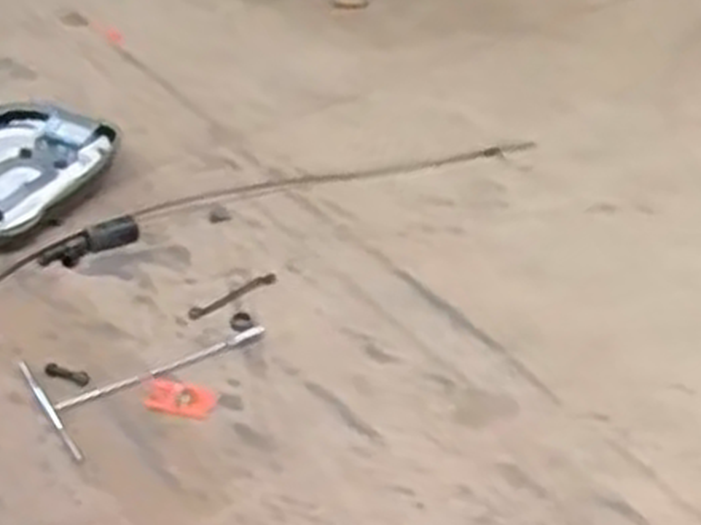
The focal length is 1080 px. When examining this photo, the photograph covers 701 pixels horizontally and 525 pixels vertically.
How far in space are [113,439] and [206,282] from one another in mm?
295

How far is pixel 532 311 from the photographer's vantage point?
1413 mm

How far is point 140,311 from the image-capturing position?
132.0cm

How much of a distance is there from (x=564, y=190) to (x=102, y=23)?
0.894 m

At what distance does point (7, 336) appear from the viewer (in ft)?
4.102

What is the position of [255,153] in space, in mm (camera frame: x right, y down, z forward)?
(-146, -161, 1638)

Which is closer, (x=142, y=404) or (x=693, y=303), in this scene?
(x=142, y=404)

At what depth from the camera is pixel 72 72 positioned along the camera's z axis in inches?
71.30

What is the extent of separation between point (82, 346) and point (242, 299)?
217 mm

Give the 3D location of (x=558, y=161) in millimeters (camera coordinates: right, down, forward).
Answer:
(291, -143, 1711)

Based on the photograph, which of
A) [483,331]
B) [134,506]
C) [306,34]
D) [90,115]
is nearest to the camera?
[134,506]

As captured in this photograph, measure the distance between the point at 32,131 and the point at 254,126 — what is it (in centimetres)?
34.4

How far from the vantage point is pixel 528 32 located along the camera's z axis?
6.652 ft

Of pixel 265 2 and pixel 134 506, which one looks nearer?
pixel 134 506

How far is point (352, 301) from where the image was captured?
139.7 cm

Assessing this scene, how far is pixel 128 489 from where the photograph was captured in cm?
108.3

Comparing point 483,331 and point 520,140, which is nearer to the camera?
point 483,331

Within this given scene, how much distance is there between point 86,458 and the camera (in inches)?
43.63

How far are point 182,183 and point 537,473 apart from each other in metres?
0.693

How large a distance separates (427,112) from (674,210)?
1.309 feet

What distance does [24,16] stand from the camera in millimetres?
1892

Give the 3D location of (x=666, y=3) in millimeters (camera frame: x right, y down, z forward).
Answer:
(542, -453, 2157)

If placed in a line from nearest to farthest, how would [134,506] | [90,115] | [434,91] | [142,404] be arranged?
[134,506] < [142,404] < [90,115] < [434,91]
